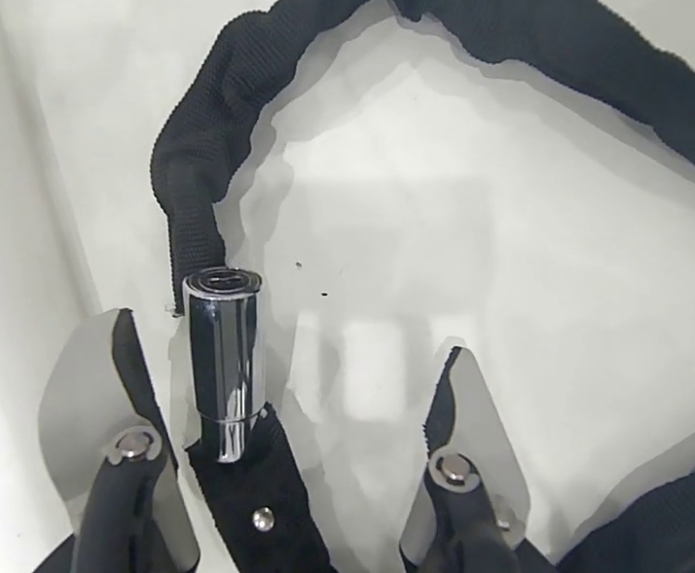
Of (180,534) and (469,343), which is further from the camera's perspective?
(469,343)

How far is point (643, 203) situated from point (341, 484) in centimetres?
12.0

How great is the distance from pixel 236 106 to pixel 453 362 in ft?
0.303

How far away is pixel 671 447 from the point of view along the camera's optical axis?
0.445ft

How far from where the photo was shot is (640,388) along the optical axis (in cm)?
13.8

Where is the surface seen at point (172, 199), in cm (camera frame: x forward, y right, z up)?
(12.7, -4.8, 2.4)

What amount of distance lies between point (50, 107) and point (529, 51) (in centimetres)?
15.2

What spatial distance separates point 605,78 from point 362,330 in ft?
0.291

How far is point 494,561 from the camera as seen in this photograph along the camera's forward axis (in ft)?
0.234

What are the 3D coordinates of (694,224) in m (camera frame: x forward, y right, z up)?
(0.140, 0.097, 0.017)

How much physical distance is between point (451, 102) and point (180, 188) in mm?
83

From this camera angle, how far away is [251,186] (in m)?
0.151

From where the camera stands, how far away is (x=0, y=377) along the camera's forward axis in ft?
0.387

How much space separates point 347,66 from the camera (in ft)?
0.497

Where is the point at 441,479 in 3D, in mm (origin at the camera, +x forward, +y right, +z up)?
(86, 18, -36)

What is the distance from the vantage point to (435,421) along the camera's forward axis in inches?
4.32

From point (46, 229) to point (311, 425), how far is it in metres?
0.111

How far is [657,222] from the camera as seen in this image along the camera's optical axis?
14.1 cm

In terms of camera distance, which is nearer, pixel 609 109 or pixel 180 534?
pixel 180 534

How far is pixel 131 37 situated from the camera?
159mm

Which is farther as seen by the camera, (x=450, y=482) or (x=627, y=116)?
(x=627, y=116)
